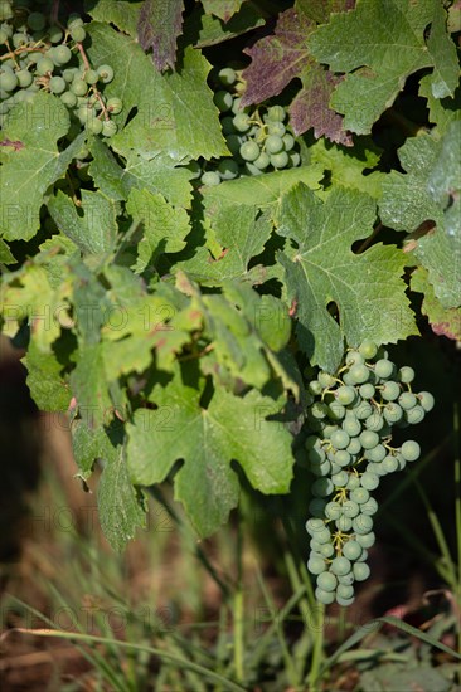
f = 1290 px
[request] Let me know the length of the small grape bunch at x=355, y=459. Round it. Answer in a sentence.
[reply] I'd guess 17 cm.
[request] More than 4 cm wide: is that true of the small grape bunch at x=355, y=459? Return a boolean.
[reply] True
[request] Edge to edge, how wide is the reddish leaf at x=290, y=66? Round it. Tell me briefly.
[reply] Something like 8 cm.
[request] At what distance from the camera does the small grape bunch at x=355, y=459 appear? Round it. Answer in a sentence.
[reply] The small grape bunch at x=355, y=459 sits about 82 cm away.
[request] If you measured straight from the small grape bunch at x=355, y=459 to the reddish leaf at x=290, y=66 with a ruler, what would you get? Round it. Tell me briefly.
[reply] Approximately 26 cm.
